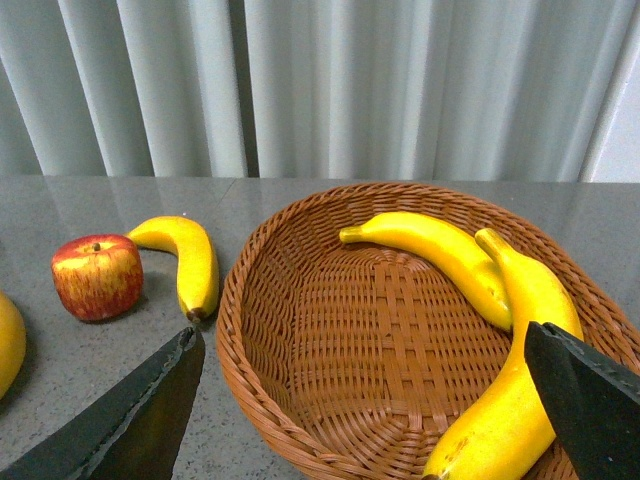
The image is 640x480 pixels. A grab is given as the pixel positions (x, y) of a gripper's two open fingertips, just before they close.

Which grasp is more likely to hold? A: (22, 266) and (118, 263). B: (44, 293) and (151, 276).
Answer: B

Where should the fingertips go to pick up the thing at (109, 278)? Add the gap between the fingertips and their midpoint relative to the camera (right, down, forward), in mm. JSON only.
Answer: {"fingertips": [[43, 295], [154, 262]], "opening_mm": 90, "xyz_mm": [-191, 29, 346]}

